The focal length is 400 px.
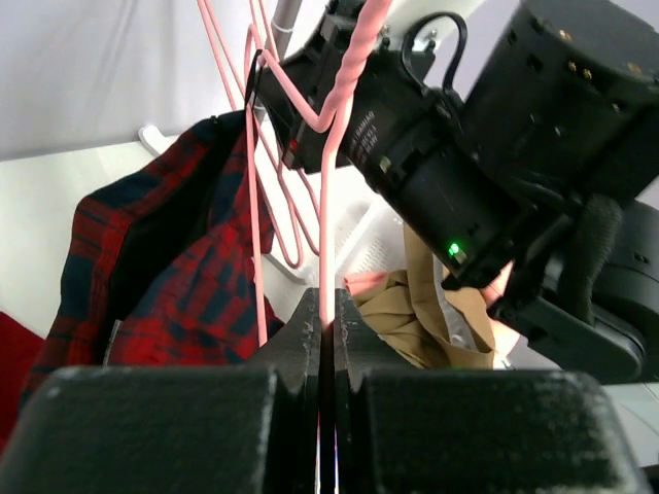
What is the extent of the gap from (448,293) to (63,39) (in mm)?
587

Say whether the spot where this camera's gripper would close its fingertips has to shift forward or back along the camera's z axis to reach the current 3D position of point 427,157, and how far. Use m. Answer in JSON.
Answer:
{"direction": "forward", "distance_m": 0.052}

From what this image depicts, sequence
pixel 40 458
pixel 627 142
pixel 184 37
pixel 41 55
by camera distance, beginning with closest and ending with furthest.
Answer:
pixel 40 458 → pixel 627 142 → pixel 41 55 → pixel 184 37

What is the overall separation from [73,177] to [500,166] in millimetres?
634

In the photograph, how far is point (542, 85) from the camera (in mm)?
145

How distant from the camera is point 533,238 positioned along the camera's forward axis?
18.3 centimetres

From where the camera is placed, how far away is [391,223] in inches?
29.72

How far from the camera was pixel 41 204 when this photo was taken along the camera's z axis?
0.565 m

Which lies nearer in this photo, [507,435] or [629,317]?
[507,435]

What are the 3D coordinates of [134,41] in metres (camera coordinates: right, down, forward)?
(-0.260, -0.273, 0.522)

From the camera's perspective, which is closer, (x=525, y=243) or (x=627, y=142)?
(x=627, y=142)

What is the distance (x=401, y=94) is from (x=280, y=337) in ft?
0.511

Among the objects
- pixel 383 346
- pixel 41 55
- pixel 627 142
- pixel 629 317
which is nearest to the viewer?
pixel 383 346

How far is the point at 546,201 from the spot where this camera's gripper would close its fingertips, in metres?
0.101

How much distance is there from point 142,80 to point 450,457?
676 millimetres

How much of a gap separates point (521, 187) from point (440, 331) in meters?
0.431

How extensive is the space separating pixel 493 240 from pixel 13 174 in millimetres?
660

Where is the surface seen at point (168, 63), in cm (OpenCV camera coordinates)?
(-23.9, -27.1, 57.9)

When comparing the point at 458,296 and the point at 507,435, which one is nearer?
the point at 507,435

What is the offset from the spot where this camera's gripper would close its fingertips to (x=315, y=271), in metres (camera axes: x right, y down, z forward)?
(-0.028, 0.018, 0.533)

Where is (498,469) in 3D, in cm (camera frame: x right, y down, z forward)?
(1.2, 1.7, 3.0)

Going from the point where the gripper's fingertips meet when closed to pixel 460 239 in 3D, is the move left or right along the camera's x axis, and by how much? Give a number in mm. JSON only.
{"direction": "right", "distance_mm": 65}

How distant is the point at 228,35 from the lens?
589 mm

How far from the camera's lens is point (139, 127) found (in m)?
0.659

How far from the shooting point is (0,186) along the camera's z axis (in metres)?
0.555

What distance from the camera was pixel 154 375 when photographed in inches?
1.38

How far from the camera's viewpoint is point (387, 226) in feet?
2.502
